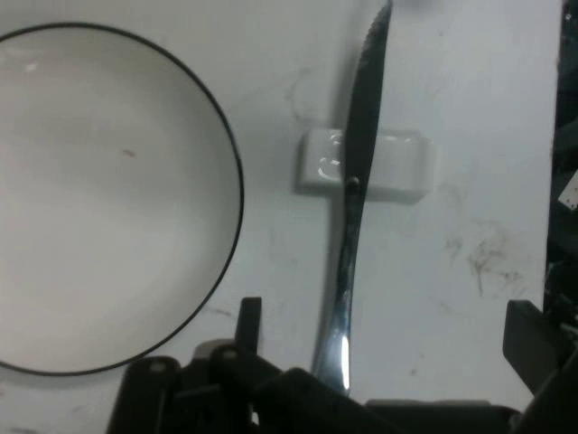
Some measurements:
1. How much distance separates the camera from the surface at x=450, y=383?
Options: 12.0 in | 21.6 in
12.0 in
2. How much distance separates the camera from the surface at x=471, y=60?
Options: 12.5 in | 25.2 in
12.5 in
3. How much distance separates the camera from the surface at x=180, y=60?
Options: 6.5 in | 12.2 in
12.2 in
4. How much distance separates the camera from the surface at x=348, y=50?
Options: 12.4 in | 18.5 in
12.4 in
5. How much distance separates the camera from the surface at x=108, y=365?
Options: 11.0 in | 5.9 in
11.0 in
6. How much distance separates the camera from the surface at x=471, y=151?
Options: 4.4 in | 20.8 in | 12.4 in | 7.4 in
12.4 in
